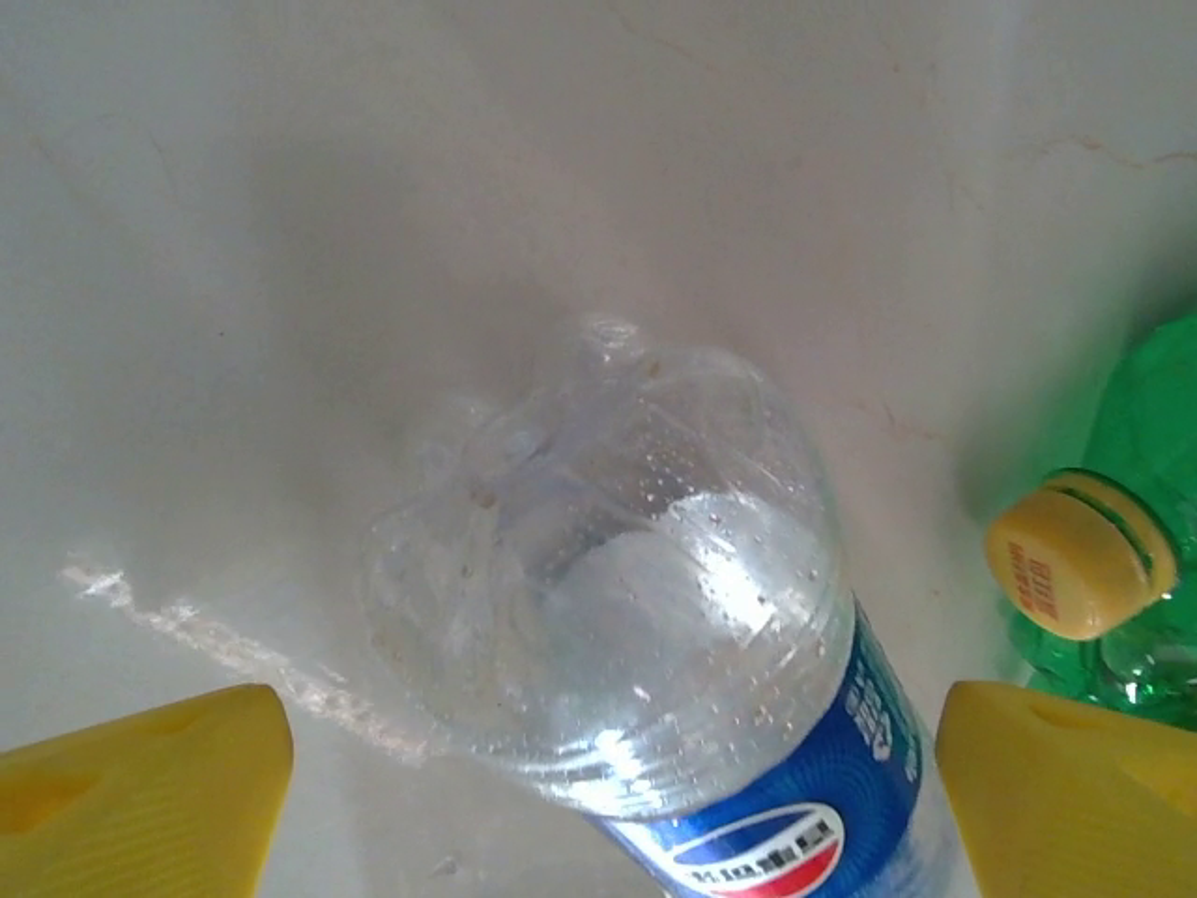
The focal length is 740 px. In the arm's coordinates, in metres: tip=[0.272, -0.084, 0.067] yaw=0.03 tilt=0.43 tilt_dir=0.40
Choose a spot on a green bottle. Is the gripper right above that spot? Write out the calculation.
Green bottle: at (1151, 421)
Where the gripper would land: (611, 721)
Offset right in the image: about 0.134 m
Offset up in the image: about 0.018 m
Image right, in the arm's axes = (cos(yaw), sin(yaw)) = (cos(0.03), sin(0.03)) = (1.000, 0.030)
Image up, in the arm's axes = (-sin(yaw), cos(yaw)) = (-0.030, 1.000)
Move = offset right * image right + offset up * image up = 0.134 * (1.000, 0.030) + 0.018 * (-0.030, 1.000) = (0.133, 0.022) m
Goal = tip + move = (0.272, -0.084) + (0.133, 0.022) = (0.405, -0.062) m
Length of the move = sqrt(0.133^2 + 0.022^2) = 0.135 m
Lined up (within 0.02 m)? 0.135 >= 0.02, so no
